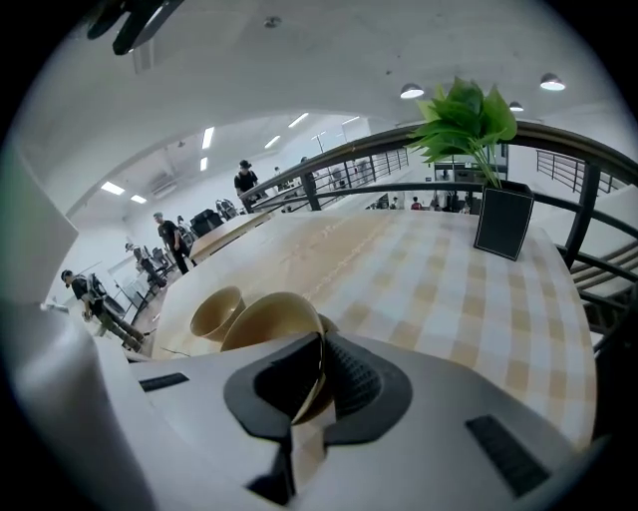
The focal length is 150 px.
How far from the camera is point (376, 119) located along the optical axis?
365.5 centimetres

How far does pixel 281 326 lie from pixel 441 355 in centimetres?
17.4

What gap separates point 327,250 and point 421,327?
265 millimetres

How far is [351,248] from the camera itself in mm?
350

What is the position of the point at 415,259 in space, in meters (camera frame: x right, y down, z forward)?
(0.166, 0.007, 0.252)

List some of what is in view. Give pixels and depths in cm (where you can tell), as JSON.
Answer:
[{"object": "railing", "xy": [421, 187], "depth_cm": 53.3}, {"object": "potted green plant", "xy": [498, 216]}]

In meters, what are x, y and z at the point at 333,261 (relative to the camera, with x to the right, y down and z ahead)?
(0.020, 0.012, 0.324)

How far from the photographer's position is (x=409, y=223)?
365 mm

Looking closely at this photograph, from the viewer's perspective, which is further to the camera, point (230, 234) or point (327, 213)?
point (230, 234)

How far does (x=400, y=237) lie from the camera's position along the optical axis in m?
0.327

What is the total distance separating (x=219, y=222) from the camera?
2.458 metres

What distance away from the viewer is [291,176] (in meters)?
0.982

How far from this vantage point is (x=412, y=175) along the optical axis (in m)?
4.879

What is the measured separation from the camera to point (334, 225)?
0.495 meters

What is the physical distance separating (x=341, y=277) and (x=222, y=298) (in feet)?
0.815

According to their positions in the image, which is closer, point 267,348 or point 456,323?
point 267,348

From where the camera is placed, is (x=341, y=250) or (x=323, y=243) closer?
(x=341, y=250)

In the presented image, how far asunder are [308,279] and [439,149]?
0.318 metres
